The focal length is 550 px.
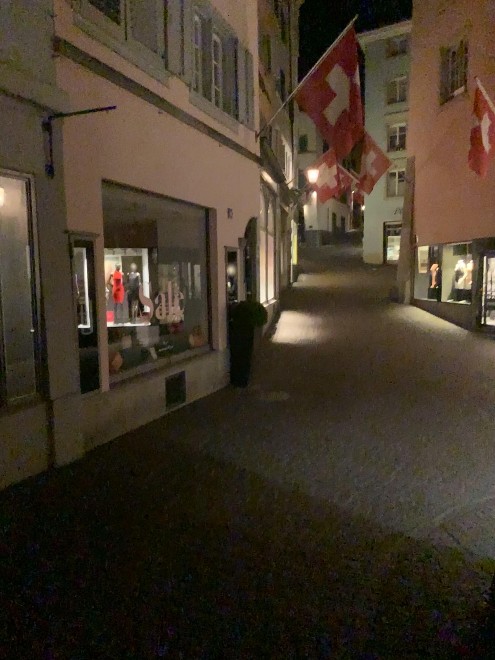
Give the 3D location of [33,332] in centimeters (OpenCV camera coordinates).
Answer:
(-176, 8, 457)

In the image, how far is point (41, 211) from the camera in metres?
4.60

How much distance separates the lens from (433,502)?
177 inches

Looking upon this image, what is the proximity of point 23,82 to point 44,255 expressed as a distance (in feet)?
4.45

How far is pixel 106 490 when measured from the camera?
4230 millimetres

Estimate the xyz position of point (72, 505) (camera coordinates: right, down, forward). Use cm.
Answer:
(-124, 130, 392)

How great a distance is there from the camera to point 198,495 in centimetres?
428

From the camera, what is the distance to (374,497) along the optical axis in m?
4.53

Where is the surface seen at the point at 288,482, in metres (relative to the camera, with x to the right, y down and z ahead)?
(0.36, 1.36, 4.70)

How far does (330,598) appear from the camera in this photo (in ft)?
9.77

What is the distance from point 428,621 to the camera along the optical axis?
109 inches

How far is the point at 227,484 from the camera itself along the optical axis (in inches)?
179

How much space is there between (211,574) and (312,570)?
60cm

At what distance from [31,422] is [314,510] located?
93.5 inches

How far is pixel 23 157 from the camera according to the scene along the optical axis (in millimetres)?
4398
